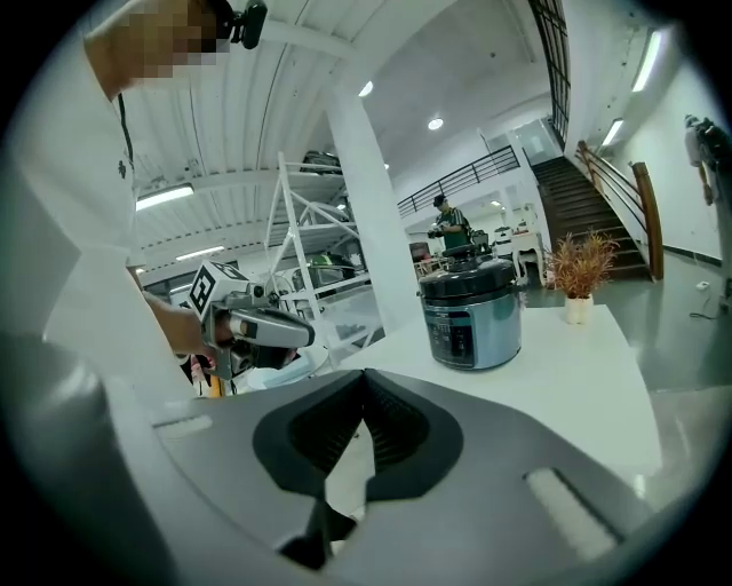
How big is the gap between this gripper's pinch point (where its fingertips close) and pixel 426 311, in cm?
32.9

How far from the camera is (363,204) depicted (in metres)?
1.125

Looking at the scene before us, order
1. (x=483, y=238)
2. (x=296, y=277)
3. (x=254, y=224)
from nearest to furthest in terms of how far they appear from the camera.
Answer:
1. (x=296, y=277)
2. (x=254, y=224)
3. (x=483, y=238)

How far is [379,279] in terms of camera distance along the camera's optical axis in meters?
1.180

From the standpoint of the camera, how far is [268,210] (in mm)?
3286

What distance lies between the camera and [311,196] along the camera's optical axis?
147.2 cm

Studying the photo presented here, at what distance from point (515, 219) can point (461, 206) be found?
1.976 meters

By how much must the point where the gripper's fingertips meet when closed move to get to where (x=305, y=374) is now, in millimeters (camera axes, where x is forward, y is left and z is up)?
(641, 285, -367)

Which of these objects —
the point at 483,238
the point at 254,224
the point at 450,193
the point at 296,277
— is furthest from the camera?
the point at 450,193

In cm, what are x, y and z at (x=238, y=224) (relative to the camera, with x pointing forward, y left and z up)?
(341.2, 304.2, 145.8)

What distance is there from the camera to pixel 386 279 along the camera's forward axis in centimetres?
115.0

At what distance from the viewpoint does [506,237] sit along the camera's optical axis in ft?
13.560

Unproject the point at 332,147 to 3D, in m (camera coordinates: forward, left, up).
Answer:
(2.004, 0.487, 1.943)

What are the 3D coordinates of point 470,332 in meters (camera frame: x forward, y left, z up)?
(0.315, -0.209, -0.093)

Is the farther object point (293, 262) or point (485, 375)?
point (293, 262)

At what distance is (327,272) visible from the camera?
1.186 meters

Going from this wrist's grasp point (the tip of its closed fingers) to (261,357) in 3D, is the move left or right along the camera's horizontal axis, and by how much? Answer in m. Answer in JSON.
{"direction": "left", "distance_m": 0.148}

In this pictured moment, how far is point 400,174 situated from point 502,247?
4.896m

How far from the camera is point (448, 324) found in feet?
1.125

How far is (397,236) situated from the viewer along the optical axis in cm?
117.0

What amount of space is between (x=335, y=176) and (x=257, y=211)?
115.26 inches

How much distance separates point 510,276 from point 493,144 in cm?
726.4

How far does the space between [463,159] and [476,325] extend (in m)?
7.103

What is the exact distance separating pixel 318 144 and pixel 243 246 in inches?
158.17

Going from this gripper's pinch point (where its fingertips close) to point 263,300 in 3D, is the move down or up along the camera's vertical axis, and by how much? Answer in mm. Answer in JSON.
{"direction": "up", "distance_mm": 31}

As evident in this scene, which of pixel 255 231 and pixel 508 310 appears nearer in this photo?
pixel 508 310

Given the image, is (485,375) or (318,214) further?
(318,214)
